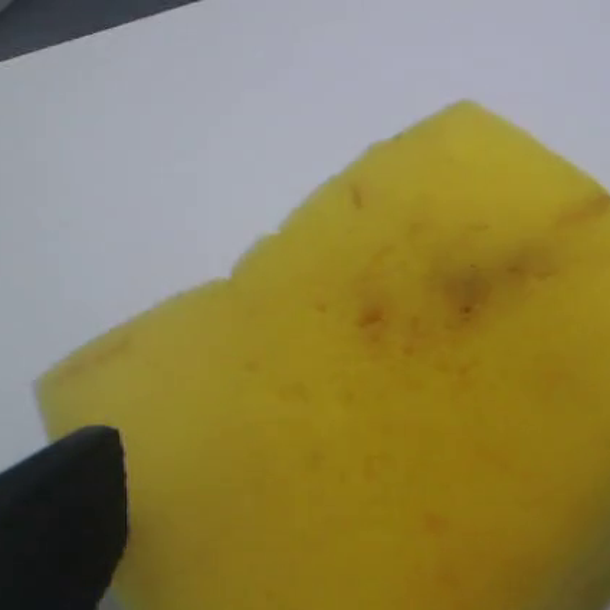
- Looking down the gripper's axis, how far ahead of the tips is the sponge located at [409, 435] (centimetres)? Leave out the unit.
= 1.0
